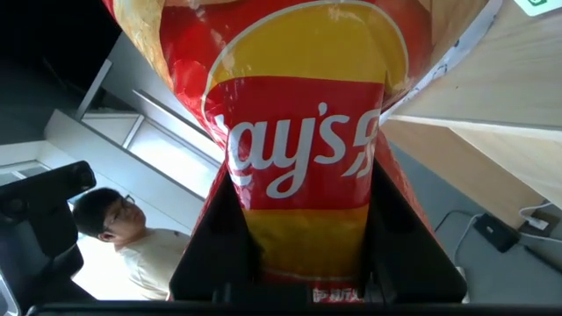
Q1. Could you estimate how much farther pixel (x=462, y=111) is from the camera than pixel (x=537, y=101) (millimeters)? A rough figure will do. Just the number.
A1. 108

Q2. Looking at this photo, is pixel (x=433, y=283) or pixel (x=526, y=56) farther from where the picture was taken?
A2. pixel (x=526, y=56)

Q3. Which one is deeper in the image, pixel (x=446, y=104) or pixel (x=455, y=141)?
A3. pixel (x=455, y=141)

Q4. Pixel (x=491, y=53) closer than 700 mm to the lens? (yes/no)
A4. Yes

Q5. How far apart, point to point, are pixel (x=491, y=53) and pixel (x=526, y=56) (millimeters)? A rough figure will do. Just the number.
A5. 73

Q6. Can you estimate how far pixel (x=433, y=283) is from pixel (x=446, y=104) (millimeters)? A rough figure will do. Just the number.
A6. 425

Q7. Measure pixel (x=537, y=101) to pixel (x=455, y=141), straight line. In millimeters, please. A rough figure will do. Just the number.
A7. 1036

